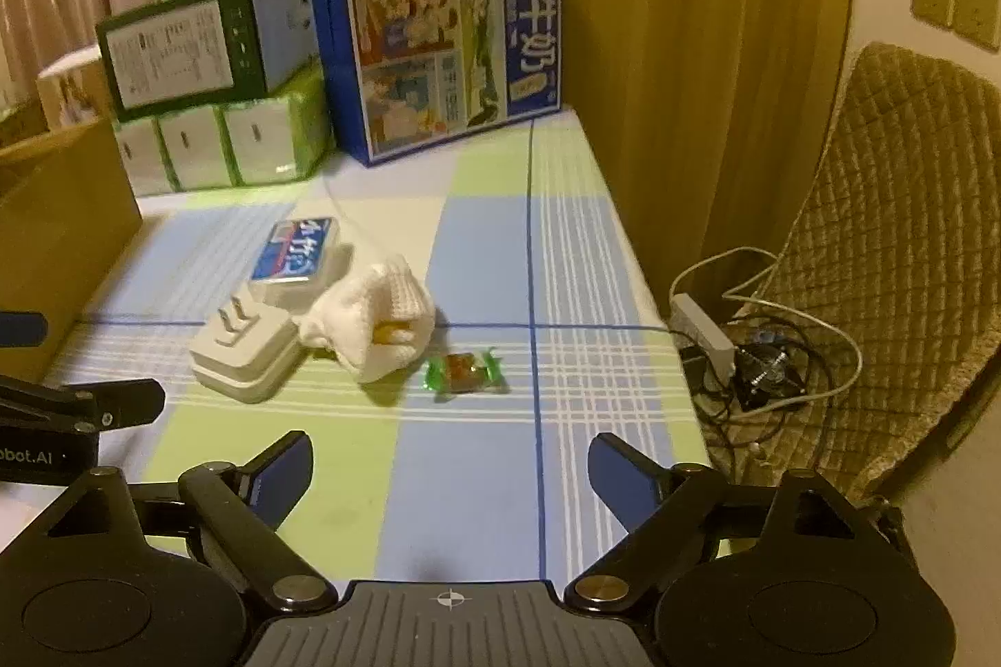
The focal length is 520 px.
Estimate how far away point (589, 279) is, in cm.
36.3
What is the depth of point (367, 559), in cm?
21.5
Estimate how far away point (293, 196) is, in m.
0.490
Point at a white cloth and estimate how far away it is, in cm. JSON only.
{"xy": [376, 316], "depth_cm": 28.4}
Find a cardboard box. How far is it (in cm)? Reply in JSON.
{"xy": [437, 42], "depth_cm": 48.2}
